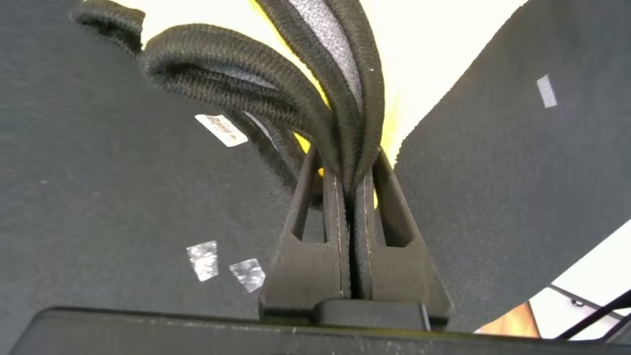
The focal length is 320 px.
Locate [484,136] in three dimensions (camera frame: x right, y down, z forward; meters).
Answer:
(0.152, -0.034, 0.275)

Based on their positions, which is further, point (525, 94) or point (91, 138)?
point (525, 94)

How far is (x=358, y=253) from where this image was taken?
0.078 meters

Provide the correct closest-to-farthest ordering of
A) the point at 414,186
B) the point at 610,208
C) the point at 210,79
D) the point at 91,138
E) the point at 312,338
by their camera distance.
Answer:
the point at 312,338 → the point at 210,79 → the point at 91,138 → the point at 414,186 → the point at 610,208

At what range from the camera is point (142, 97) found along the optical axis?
0.708 feet

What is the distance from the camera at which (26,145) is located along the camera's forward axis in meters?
0.206

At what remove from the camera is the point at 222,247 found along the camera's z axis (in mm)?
236

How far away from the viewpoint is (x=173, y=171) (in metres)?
0.224

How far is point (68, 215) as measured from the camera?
21.3 centimetres

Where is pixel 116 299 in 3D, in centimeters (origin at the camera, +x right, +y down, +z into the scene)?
(-13.7, 8.7, 22.4)

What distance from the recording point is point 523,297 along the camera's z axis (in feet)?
0.965

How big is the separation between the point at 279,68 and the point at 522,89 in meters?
0.274

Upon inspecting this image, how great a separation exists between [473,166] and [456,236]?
0.205 ft

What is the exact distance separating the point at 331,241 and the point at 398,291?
19 millimetres

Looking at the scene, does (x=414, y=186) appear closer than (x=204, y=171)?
No

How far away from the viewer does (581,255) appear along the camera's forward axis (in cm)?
30.4

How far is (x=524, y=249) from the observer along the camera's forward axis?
0.291 metres

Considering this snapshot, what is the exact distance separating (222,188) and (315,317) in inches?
7.10

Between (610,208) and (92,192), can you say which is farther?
(610,208)

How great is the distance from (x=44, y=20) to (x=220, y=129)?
0.418ft

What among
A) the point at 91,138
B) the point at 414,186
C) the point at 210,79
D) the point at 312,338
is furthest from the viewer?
the point at 414,186

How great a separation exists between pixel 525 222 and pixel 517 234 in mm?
14

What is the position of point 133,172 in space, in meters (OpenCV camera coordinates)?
(-0.122, -0.003, 0.220)
